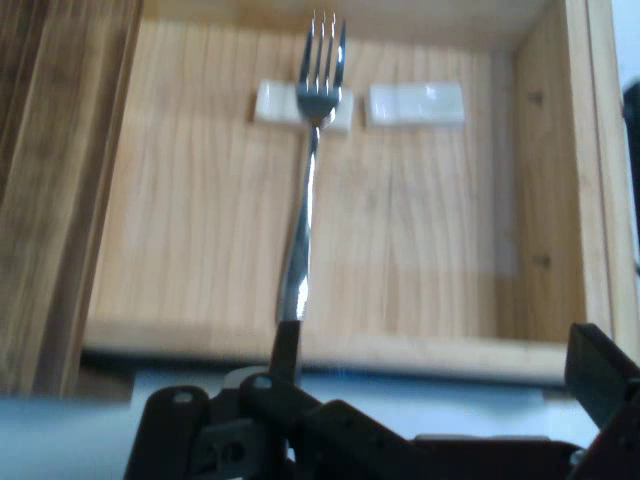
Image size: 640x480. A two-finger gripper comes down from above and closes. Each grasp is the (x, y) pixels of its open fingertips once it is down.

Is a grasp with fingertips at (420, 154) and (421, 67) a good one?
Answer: Yes

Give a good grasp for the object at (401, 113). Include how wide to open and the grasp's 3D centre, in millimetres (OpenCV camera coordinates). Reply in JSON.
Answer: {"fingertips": [[409, 80], [414, 140]], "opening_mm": 52, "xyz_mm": [72, -102, 478]}

